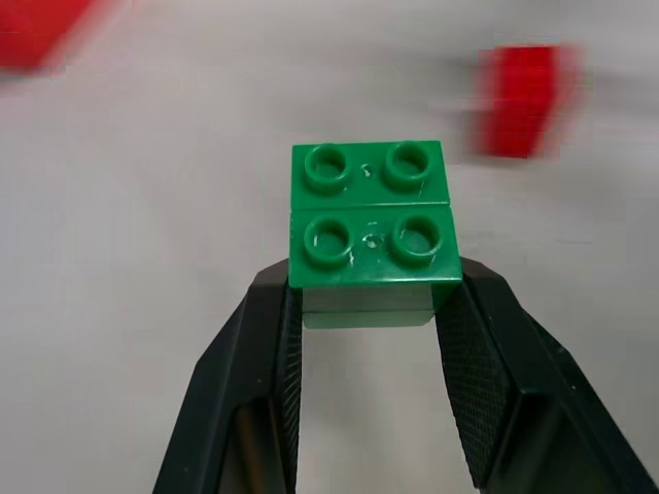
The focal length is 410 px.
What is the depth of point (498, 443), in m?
0.063
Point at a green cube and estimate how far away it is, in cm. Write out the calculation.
Position in the image: (374, 246)
Opposite edges: (290, 235), (454, 231)
Apparent span = sqrt((454 - 290)^2 + (235 - 231)^2) = 164 px
True span ≈ 3.2 cm
Depth = focal length * true span / apparent span = 410 * 3.2 / 164 = 8.0 cm
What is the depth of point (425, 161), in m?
0.085
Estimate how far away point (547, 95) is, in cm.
16.2
